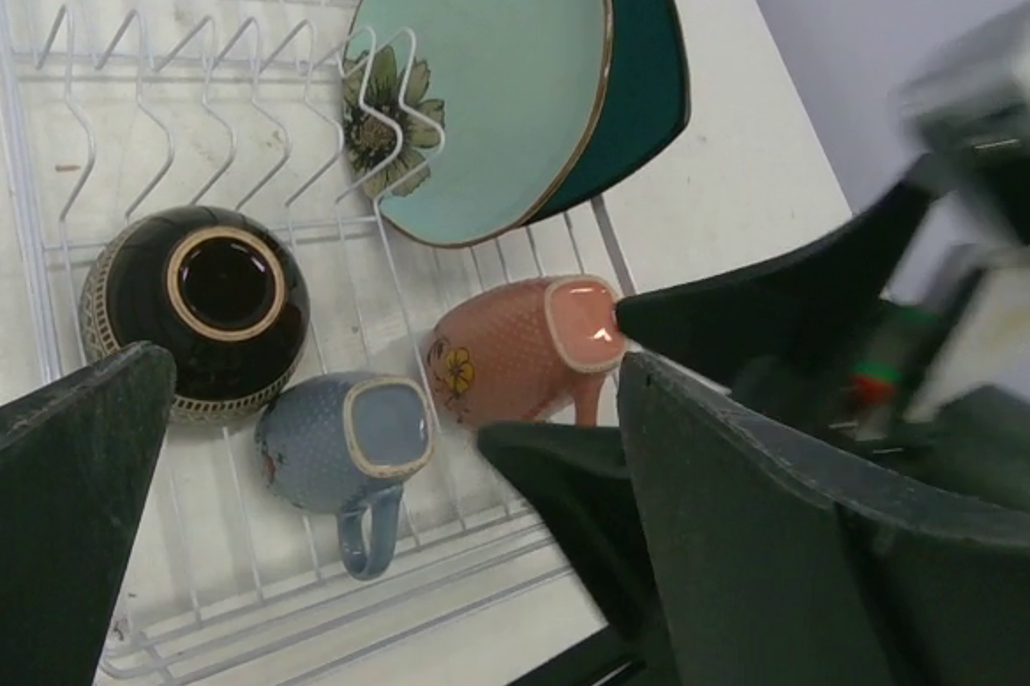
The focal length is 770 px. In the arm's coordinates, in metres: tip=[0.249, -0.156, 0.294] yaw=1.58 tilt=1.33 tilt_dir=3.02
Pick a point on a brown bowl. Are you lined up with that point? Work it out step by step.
Brown bowl: at (193, 311)
Spot straight below the gripper: (141, 508)
Gap right in the picture: about -0.004 m
Gap up in the picture: about 0.075 m
Picture right, in the arm's axes = (cos(yaw), sin(yaw)) = (cos(1.58), sin(1.58)) = (-0.009, 1.000)
Picture up, in the arm's axes = (-sin(yaw), cos(yaw)) = (-1.000, -0.009)
Move = gap right * picture right + gap up * picture up = -0.004 * (-0.009, 1.000) + 0.075 * (-1.000, -0.009) = (-0.075, -0.005) m
New position = tip + move = (0.249, -0.156) + (-0.075, -0.005) = (0.174, -0.161) m
Length of the move = sqrt((-0.075)^2 + (-0.005)^2) = 0.075 m
Lined up (within 0.02 m)? 0.075 >= 0.02, so no
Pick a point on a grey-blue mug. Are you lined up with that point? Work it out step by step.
Grey-blue mug: at (344, 447)
Spot straight below the gripper: (141, 508)
Gap right in the picture: about 0.061 m
Gap up in the picture: about 0.018 m
Picture right, in the arm's axes = (cos(yaw), sin(yaw)) = (cos(1.58), sin(1.58)) = (-0.009, 1.000)
Picture up, in the arm's axes = (-sin(yaw), cos(yaw)) = (-1.000, -0.009)
Move = gap right * picture right + gap up * picture up = 0.061 * (-0.009, 1.000) + 0.018 * (-1.000, -0.009) = (-0.019, 0.061) m
New position = tip + move = (0.249, -0.156) + (-0.019, 0.061) = (0.230, -0.095) m
Length of the move = sqrt((-0.019)^2 + 0.061^2) = 0.064 m
Lined up (within 0.02 m)? 0.064 >= 0.02, so no
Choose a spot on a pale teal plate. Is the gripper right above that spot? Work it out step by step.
Pale teal plate: at (487, 57)
Spot straight below the gripper: (141, 508)
Gap right in the picture: about 0.125 m
Gap up in the picture: about 0.234 m
Picture right, in the arm's axes = (cos(yaw), sin(yaw)) = (cos(1.58), sin(1.58)) = (-0.009, 1.000)
Picture up, in the arm's axes = (-sin(yaw), cos(yaw)) = (-1.000, -0.009)
Move = gap right * picture right + gap up * picture up = 0.125 * (-0.009, 1.000) + 0.234 * (-1.000, -0.009) = (-0.235, 0.123) m
New position = tip + move = (0.249, -0.156) + (-0.235, 0.123) = (0.014, -0.033) m
Length of the move = sqrt((-0.235)^2 + 0.123^2) = 0.265 m
Lined up (within 0.02 m)? 0.265 >= 0.02, so no
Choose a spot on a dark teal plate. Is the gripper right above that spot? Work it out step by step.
Dark teal plate: at (646, 41)
Spot straight below the gripper: (141, 508)
Gap right in the picture: about 0.176 m
Gap up in the picture: about 0.216 m
Picture right, in the arm's axes = (cos(yaw), sin(yaw)) = (cos(1.58), sin(1.58)) = (-0.009, 1.000)
Picture up, in the arm's axes = (-sin(yaw), cos(yaw)) = (-1.000, -0.009)
Move = gap right * picture right + gap up * picture up = 0.176 * (-0.009, 1.000) + 0.216 * (-1.000, -0.009) = (-0.218, 0.174) m
New position = tip + move = (0.249, -0.156) + (-0.218, 0.174) = (0.031, 0.018) m
Length of the move = sqrt((-0.218)^2 + 0.174^2) = 0.279 m
Lined up (within 0.02 m)? 0.279 >= 0.02, so no
